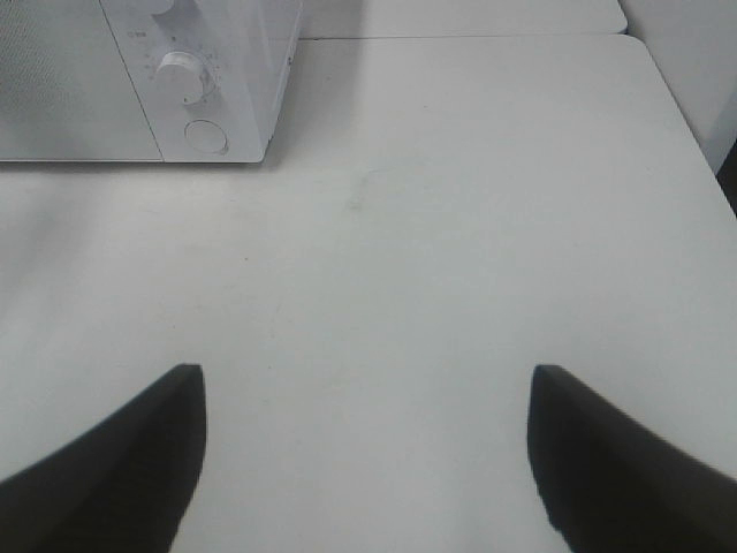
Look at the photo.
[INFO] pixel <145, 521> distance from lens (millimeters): 89
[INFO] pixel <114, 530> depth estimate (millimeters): 77
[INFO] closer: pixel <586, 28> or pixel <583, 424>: pixel <583, 424>
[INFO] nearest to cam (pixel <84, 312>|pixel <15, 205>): pixel <84, 312>
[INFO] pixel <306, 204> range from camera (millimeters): 510
